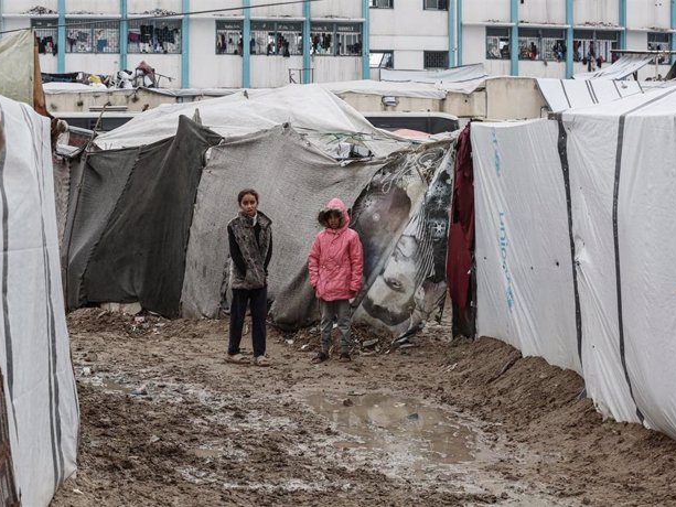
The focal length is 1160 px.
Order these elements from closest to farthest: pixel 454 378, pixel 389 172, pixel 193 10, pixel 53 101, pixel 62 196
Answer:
pixel 454 378 → pixel 389 172 → pixel 62 196 → pixel 53 101 → pixel 193 10

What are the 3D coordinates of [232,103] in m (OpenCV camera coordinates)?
(-1.68, -2.39, 18.43)

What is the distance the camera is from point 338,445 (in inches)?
305

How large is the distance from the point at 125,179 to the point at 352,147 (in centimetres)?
290

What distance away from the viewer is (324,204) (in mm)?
12351

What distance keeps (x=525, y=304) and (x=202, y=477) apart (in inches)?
146

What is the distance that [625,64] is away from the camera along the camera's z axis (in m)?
31.6

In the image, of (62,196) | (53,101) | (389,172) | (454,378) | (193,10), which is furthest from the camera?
(193,10)

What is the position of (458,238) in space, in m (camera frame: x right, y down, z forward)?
(1.14, -0.14, 11.02)

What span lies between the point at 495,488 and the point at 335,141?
8.69 m

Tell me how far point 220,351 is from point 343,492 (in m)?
5.80

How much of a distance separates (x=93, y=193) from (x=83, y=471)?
945 cm

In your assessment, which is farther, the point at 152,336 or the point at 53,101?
the point at 53,101

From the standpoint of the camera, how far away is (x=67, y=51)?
48390 millimetres

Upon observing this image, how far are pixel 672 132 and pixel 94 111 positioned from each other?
78.6 feet

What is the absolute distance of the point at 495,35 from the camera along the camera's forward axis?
52802mm

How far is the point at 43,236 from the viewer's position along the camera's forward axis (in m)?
5.59

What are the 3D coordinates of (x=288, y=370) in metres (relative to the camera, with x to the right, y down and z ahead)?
(-0.46, 1.10, 10.83)

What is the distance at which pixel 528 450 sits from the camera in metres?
7.45

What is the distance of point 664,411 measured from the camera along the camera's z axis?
6314 millimetres

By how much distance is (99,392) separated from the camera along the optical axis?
30.1 feet

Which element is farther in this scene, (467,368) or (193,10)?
(193,10)

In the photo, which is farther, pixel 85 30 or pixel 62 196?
pixel 85 30
